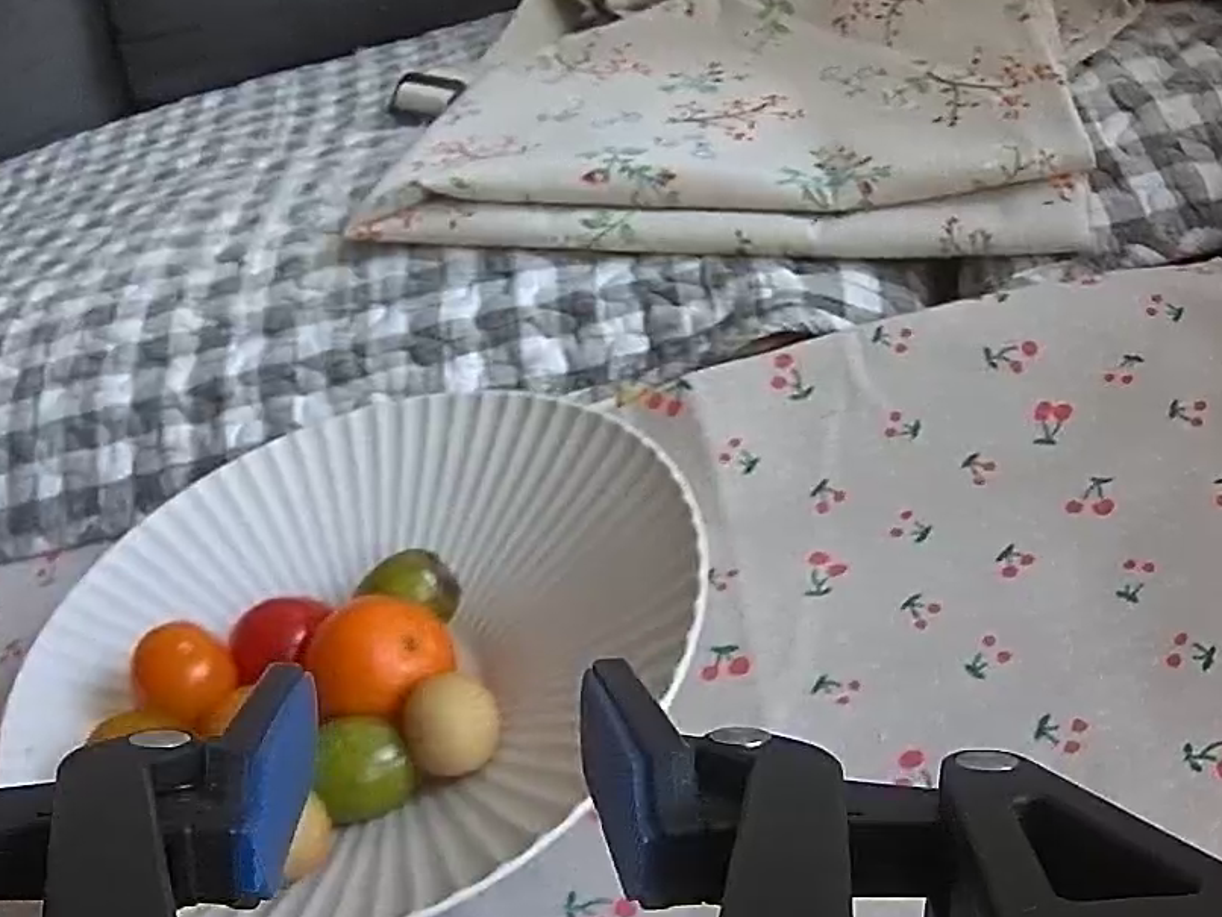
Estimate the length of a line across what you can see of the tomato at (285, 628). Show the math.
True size ~ 3.2 cm
Edge pixels: (232, 654), (327, 608)
Size in pixels = sqrt((327 - 232)**2 + (654 - 608)**2) = 106 px
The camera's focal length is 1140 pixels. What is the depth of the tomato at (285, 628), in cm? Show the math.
Distance = focal length * true size / size in pixels = 1140 * 3.2 / 106 = 34.4 cm
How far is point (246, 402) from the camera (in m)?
0.454
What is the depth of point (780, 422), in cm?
36.6
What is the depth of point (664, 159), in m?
0.438
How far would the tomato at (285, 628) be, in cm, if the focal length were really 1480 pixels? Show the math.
Distance = focal length * true size / size in pixels = 1480 * 3.2 / 106 = 44.7 cm
